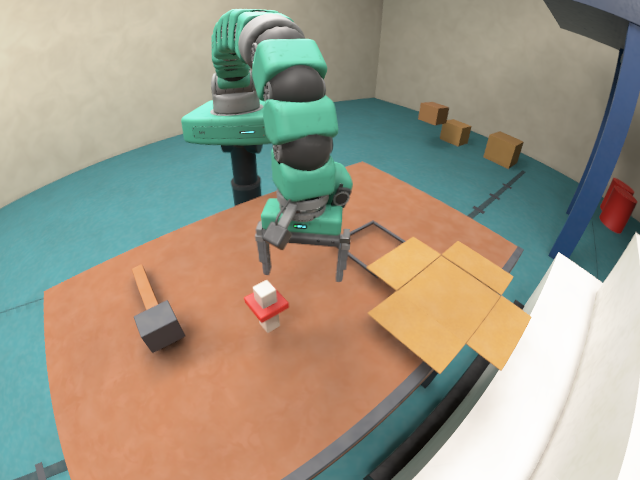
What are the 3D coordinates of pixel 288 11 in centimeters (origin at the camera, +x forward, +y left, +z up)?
(395.7, 52.2, 379.0)

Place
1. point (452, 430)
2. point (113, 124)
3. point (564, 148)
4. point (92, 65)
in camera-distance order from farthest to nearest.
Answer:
1. point (564, 148)
2. point (113, 124)
3. point (92, 65)
4. point (452, 430)

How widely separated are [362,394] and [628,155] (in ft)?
17.47

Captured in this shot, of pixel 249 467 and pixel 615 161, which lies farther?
pixel 615 161

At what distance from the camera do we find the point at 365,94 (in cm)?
610.7

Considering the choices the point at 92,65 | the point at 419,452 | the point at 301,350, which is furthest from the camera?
the point at 92,65

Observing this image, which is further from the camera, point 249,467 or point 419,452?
point 419,452

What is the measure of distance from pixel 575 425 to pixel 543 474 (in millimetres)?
152

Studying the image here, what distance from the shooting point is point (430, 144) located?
12.975ft

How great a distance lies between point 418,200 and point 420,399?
955mm

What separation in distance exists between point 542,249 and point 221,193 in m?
2.99

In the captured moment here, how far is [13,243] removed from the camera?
1.95m

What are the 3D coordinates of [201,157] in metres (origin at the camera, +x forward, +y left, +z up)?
(3.320, 1.423, 0.990)

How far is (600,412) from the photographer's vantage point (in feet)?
1.29

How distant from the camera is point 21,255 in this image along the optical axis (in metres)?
1.83

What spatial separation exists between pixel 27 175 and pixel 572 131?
8.06 m

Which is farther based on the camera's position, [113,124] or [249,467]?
[113,124]

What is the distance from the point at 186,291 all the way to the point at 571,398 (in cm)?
113.3

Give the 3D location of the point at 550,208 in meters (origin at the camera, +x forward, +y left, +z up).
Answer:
(2.774, -2.693, 0.368)

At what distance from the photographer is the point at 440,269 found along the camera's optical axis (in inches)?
25.77

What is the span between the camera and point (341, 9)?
14.747 feet

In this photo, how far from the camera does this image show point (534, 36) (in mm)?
3108

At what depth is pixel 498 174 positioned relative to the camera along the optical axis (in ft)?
10.98
